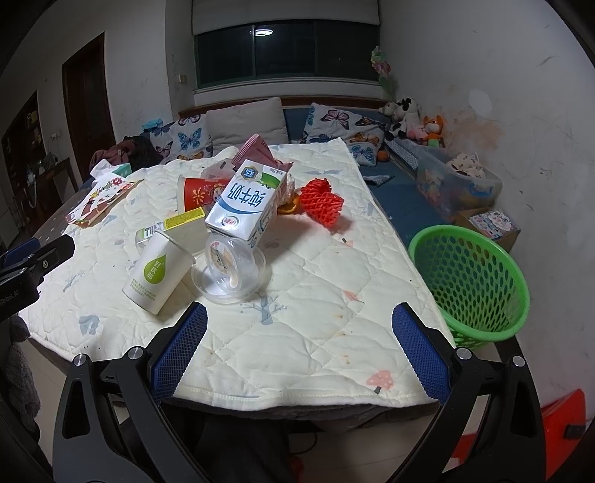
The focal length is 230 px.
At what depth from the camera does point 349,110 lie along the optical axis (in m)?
1.58

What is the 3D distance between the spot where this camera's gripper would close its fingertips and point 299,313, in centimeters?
11.1

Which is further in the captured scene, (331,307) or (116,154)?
(116,154)

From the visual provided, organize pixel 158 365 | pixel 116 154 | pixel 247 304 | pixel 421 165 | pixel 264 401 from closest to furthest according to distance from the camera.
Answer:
pixel 158 365, pixel 264 401, pixel 247 304, pixel 421 165, pixel 116 154

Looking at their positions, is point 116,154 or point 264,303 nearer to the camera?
point 264,303

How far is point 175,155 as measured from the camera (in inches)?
60.42

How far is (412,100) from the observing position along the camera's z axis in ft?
4.22

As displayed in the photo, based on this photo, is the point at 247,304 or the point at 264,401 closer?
the point at 264,401

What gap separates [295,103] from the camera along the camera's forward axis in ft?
5.78

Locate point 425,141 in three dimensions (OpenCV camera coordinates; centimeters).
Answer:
(82.6, -64.5, 123.8)

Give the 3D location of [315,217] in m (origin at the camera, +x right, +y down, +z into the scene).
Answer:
(0.026, -0.035, 0.354)

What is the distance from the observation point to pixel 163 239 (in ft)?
0.71

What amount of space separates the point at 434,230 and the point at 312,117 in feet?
4.69

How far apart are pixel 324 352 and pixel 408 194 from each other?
1.11 metres

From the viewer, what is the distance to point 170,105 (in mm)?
1543

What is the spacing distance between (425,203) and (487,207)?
0.33 meters

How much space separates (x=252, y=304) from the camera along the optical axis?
242 mm

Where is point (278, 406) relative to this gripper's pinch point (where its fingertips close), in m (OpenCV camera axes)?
(-0.019, 0.102, 0.024)

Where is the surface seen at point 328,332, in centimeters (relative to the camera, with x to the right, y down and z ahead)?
(2.9, 9.2, 21.4)

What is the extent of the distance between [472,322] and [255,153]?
574 mm

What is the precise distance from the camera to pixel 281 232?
0.35 m

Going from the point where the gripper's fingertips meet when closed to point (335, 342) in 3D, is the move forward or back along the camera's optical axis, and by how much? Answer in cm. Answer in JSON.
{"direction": "forward", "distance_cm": 7.5}

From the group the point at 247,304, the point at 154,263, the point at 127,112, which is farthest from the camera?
the point at 127,112

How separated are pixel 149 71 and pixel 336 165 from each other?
208.6 centimetres

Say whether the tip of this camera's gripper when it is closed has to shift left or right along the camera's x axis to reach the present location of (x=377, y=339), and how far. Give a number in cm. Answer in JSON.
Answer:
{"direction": "right", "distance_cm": 7.7}

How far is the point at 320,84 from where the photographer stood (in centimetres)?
198.0
